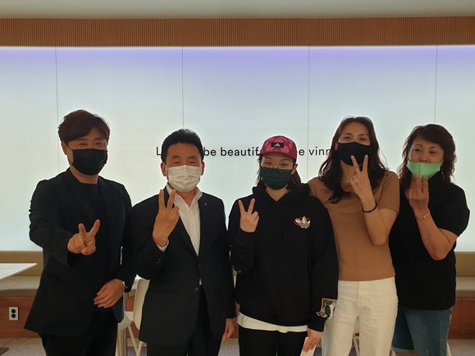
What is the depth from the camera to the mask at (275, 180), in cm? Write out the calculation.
Opposite edges: (259, 174), (291, 178)
Physical size across the view ~ 13.4 cm
Apparent size = sqrt((291 - 259)**2 + (178 - 174)**2) = 32 px
Focal length ~ 390 px
Depth = focal length * physical size / apparent size = 390 * 13.4 / 32 = 163.3 cm
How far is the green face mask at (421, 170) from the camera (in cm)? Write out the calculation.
Opposite edges: (406, 166), (440, 170)
Physical size across the view ~ 14.6 cm
Apparent size = sqrt((440 - 406)**2 + (170 - 166)**2) = 34 px
Depth = focal length * physical size / apparent size = 390 * 14.6 / 34 = 167.5 cm
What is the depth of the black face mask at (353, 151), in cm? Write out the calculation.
Opposite edges: (335, 152), (370, 152)
Physical size across the view ~ 14.4 cm
Apparent size = 370 - 335 = 35 px
Depth = focal length * physical size / apparent size = 390 * 14.4 / 35 = 160.5 cm
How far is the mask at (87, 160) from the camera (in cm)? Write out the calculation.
Opposite edges: (72, 162), (106, 162)
Physical size across the view ~ 13.7 cm
Apparent size = 106 - 72 = 34 px
Depth = focal length * physical size / apparent size = 390 * 13.7 / 34 = 157.1 cm
